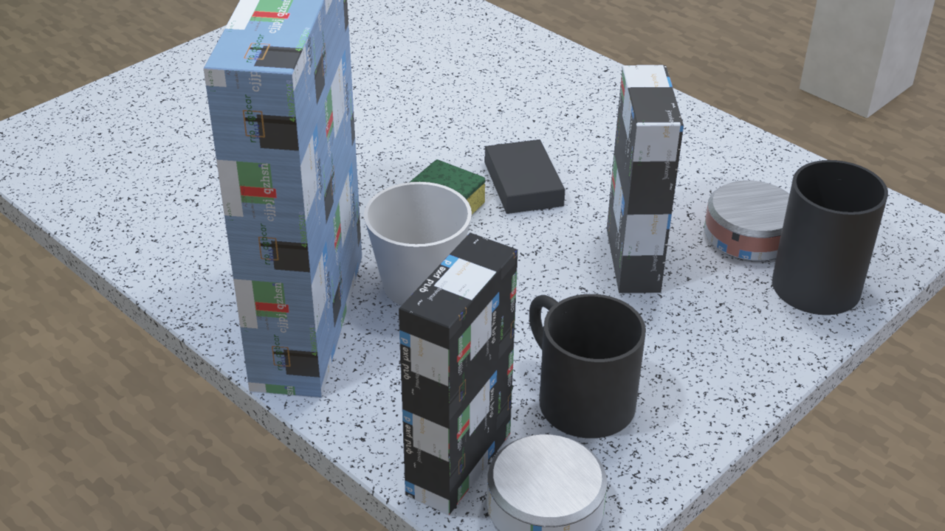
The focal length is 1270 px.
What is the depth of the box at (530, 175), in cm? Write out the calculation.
True size ≈ 6.1 cm
Opposite edges: (492, 180), (555, 172)
Size in pixels = sqrt((555 - 492)^2 + (180 - 172)^2) = 64 px
Depth = focal length * true size / size in pixels = 1270 * 6.1 / 64 = 121.0 cm
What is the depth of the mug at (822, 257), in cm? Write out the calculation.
True size ≈ 13.2 cm
Opposite edges: (809, 312), (846, 161)
Size in pixels = sqrt((846 - 809)^2 + (312 - 161)^2) = 155 px
Depth = focal length * true size / size in pixels = 1270 * 13.2 / 155 = 108.2 cm
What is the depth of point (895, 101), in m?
2.82
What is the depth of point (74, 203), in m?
1.20
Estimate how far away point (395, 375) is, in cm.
102.9
